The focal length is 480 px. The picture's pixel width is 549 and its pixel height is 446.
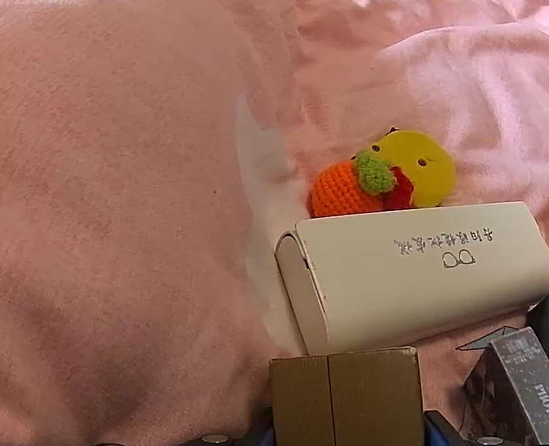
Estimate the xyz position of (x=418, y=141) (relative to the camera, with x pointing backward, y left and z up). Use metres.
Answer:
(-0.287, -0.087, 0.052)

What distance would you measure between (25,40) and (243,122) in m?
0.101

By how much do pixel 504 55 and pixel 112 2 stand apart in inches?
13.95

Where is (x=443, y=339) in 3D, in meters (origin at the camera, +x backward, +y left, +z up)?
(-0.224, -0.084, -0.057)

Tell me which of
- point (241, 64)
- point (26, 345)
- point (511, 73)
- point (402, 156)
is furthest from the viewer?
point (511, 73)

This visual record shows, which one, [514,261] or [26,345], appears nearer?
[26,345]

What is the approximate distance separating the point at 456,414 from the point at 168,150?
174 mm

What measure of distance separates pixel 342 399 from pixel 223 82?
12.4 centimetres

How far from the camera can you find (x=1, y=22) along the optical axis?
106 mm

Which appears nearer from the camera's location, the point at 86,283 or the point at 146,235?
the point at 86,283

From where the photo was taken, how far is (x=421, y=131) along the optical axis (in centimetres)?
30.1

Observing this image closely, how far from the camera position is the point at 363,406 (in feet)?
0.393

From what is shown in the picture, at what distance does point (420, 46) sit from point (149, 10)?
25.9 centimetres

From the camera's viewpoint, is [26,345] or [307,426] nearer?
[26,345]

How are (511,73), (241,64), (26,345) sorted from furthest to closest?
1. (511,73)
2. (241,64)
3. (26,345)

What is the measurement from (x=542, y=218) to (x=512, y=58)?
0.564ft

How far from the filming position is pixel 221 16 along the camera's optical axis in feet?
0.690

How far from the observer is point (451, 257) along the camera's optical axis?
0.221 m

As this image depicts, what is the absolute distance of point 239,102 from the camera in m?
0.193

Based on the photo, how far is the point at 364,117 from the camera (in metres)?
0.294

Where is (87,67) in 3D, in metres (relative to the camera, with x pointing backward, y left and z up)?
(-0.119, 0.051, 0.043)

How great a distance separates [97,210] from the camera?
106 mm

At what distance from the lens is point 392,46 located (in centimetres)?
34.6
